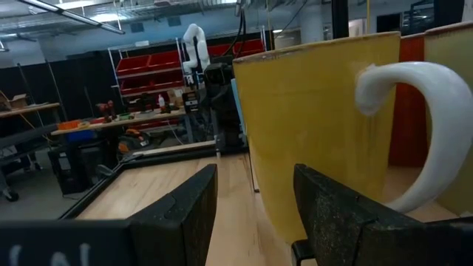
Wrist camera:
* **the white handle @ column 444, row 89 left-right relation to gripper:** right
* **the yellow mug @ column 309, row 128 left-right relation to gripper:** right
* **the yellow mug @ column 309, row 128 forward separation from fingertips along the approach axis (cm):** 1.6
